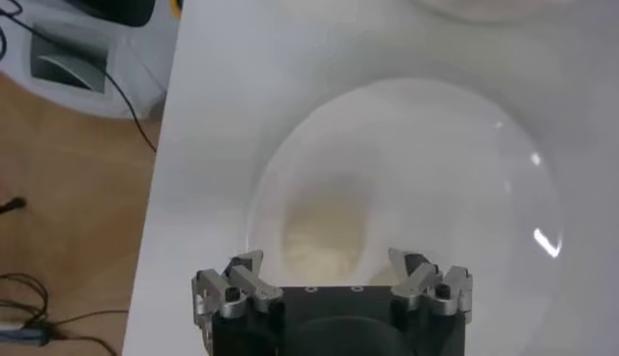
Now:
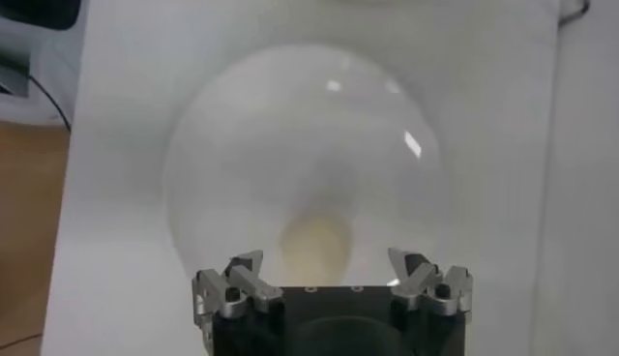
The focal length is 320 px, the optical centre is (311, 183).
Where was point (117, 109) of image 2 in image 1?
[203, 140]
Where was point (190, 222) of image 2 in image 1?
[272, 268]
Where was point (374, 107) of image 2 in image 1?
[488, 147]
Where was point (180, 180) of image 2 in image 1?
[265, 222]
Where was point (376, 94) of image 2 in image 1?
[492, 131]
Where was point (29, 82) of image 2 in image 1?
[105, 79]
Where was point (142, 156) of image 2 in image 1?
[226, 192]
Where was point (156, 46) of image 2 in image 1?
[246, 70]
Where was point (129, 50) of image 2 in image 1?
[218, 74]
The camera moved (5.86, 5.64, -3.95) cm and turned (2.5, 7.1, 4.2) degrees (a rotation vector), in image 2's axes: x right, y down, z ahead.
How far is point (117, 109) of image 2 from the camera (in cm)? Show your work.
In image 1: (203, 140)
Lens distortion: small
With the camera's turn undone = (203, 140) rotated by (-2.5, -7.1, -4.2) degrees = (155, 162)
Shift in y = 162 − 109 = 53 px
Pixels from centre = 162 − 183 = -21 px
Depth = (focal length × move down − pixels from centre × move ahead) / shift = (320 × 5.64 − (-21) × (-3.95)) / 53 = (1804.8 − 82.95) / 53 = 1721.85 / 53 = 32.5 cm
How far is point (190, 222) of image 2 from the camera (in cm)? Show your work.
In image 1: (272, 268)
Lens distortion: small
With the camera's turn undone = (272, 268) rotated by (-2.5, -7.1, -4.2) degrees = (237, 289)
Shift in y = 289 − 222 = 67 px
Pixels from centre = 289 − 183 = 106 px
Depth = (focal length × move down − pixels from centre × move ahead) / shift = (320 × 5.64 − 106 × (-3.95)) / 67 = (1804.8 − (-418.7)) / 67 = 2223.5 / 67 = 33.2 cm
